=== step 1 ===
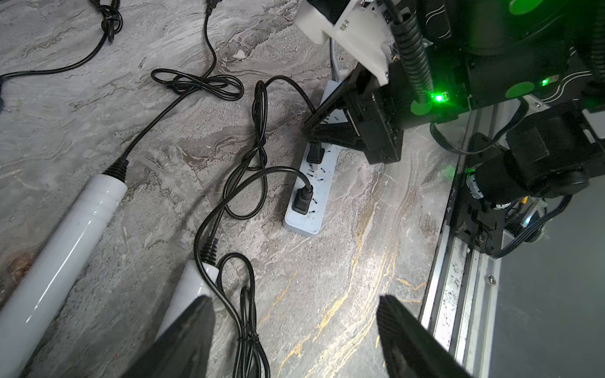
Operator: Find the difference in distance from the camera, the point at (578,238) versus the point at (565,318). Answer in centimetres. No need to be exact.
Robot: 6 centimeters
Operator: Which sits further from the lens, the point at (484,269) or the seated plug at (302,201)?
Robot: The point at (484,269)
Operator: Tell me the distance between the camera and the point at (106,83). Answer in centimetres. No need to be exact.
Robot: 32 centimeters
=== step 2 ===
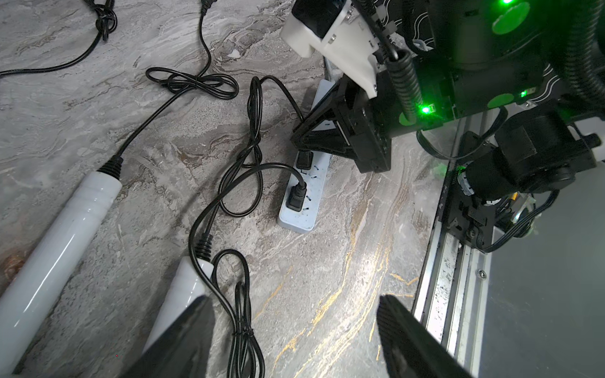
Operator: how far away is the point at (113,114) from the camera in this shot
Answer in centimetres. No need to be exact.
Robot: 31 centimeters
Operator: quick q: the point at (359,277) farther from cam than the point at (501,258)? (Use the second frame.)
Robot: No
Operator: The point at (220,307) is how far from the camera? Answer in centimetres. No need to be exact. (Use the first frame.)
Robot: 26 centimeters
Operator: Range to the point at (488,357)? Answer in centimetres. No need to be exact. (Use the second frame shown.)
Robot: 31 centimeters
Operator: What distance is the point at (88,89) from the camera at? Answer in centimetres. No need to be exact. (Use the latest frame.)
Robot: 31 centimeters
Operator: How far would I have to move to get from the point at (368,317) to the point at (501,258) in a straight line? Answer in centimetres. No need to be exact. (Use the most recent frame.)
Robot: 22 centimeters
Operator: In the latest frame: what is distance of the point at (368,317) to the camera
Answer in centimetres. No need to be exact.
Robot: 30 centimeters
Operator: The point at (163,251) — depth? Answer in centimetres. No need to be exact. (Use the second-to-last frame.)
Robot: 27 centimeters
